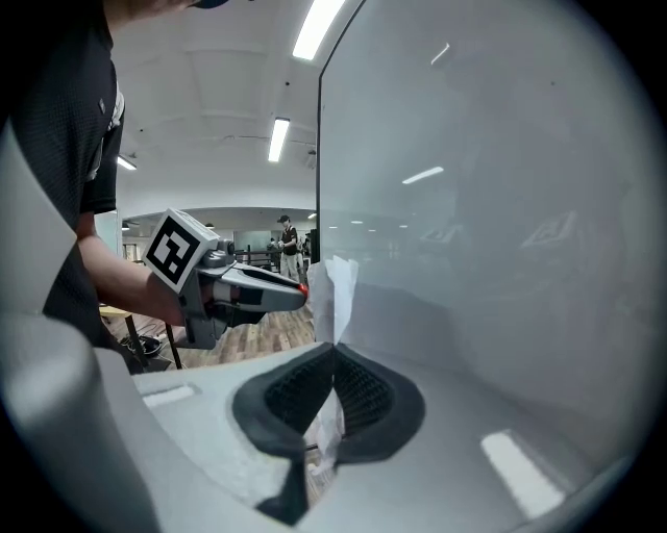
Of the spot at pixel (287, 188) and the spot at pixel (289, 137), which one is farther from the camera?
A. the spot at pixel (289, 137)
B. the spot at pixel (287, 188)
B. the spot at pixel (287, 188)
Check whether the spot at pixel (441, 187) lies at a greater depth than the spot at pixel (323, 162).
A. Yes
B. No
B. No
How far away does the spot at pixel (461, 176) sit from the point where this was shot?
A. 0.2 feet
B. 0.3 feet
B. 0.3 feet
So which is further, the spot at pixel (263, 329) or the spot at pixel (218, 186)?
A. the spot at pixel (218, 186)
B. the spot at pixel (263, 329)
A. the spot at pixel (218, 186)
